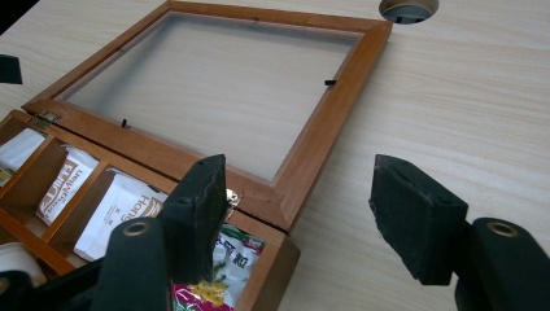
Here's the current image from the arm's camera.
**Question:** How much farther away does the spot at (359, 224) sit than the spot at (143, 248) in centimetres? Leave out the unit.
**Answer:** 11.8

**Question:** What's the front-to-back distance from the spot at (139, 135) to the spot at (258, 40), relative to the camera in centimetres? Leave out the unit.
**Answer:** 8.7

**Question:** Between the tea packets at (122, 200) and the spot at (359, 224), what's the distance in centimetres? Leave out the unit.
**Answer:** 14.9

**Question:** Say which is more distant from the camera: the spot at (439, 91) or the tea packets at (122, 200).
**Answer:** spot at (439, 91)

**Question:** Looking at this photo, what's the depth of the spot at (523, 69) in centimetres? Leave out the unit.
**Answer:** 19.9

